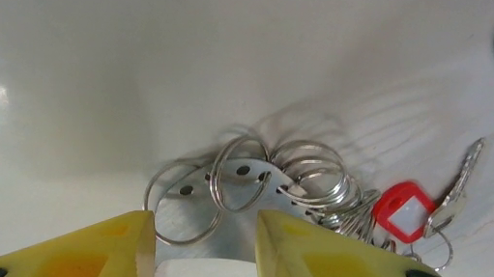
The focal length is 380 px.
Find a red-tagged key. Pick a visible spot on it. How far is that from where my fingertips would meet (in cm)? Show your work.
Where the fingertips would meet: at (206, 229), depth ≈ 9.4 cm
Red-tagged key: at (403, 208), depth ≈ 15.7 cm
Forward = object depth - fingertip depth = 15.7 - 9.4 = 6.3 cm
Right of the fingertips ≈ 8.3 cm
Down from the fingertips ≈ 1.5 cm
Distance = sqrt(forward^2 + right^2 + down^2) = sqrt(6.3^2 + 8.3^2 + 1.5^2) = 10.5 cm
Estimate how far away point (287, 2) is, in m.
0.09
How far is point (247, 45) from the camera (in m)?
0.09
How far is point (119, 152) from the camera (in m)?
0.10
